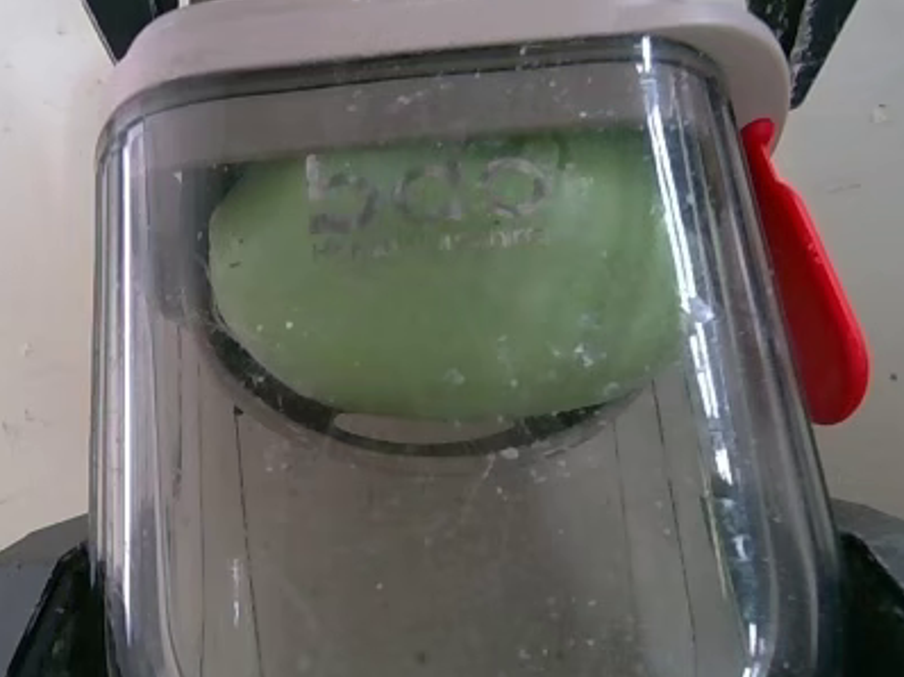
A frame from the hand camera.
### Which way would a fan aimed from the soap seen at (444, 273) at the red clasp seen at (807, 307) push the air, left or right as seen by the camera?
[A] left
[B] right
[B] right

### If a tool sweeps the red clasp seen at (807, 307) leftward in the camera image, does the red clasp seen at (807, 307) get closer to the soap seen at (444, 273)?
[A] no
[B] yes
[B] yes

